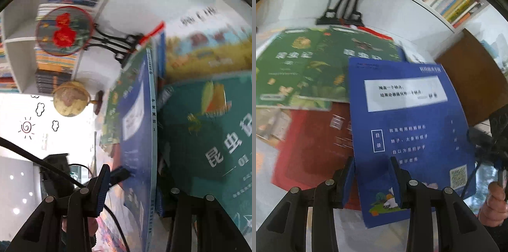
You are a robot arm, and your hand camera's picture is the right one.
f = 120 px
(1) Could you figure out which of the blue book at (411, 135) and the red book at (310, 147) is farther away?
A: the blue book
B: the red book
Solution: A
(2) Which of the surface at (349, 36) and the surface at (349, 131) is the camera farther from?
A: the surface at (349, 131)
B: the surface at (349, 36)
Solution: B
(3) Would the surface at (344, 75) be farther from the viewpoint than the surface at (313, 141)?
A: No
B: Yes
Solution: B
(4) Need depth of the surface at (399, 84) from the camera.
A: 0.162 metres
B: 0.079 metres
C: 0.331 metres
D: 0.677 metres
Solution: A
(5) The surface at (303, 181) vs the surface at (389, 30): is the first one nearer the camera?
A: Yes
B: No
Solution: A
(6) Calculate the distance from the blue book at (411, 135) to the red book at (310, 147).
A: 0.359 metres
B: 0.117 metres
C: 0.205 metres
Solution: B
